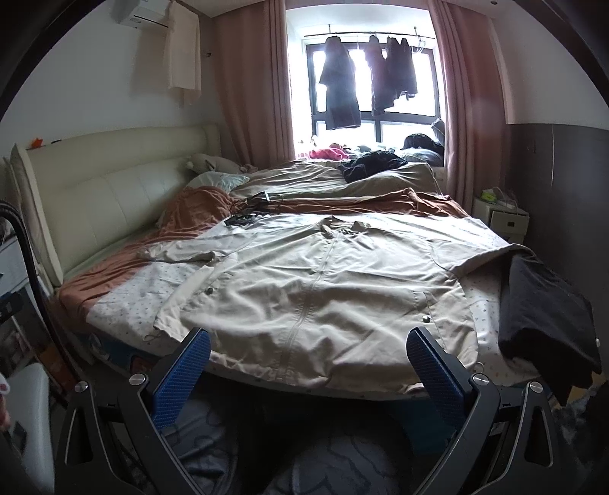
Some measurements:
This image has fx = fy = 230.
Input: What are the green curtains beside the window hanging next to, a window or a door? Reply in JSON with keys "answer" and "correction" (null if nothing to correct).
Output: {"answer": "a window", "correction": "the curtains are pink, not green"}
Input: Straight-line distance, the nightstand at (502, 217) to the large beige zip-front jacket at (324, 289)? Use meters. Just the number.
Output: 1.57
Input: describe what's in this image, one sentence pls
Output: A bedroom seen past two blue-padded gripper jaws, with a large beige garment spread out on an unmade bed and clothes hanging in front of a bright window.
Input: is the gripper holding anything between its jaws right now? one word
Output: No
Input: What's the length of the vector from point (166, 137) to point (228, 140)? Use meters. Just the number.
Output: 0.67
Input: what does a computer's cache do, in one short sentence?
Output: It keeps frequently used data in fast storage so it can be accessed quickly.
